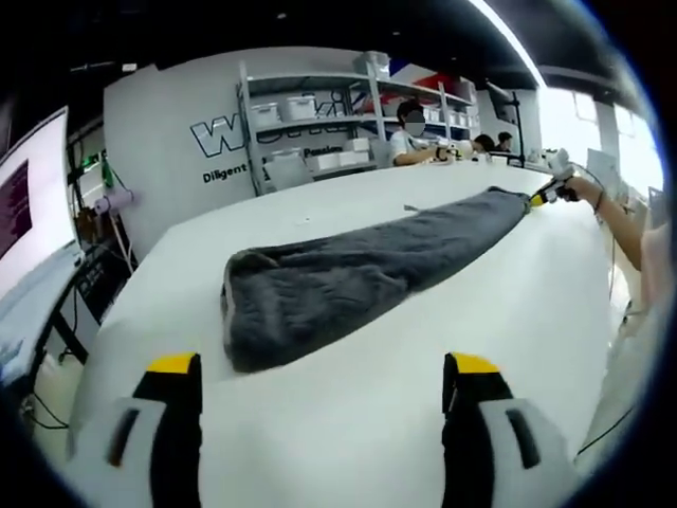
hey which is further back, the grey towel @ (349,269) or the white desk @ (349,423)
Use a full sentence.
When the grey towel @ (349,269) and the white desk @ (349,423) are compared by camera distance, the farther is the grey towel.
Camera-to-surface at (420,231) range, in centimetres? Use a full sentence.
From the viewpoint of this photo, the surface at (420,231) is 33.1 centimetres away.
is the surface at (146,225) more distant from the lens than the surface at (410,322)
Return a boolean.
true
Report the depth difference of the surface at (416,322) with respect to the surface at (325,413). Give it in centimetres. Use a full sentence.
The surface at (416,322) sits deeper in the scene than the surface at (325,413), by 6.7 centimetres.
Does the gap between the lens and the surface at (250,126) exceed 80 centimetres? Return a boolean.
true
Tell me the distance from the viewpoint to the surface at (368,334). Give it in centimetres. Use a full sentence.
The surface at (368,334) lies at roughly 19.3 centimetres from the camera.
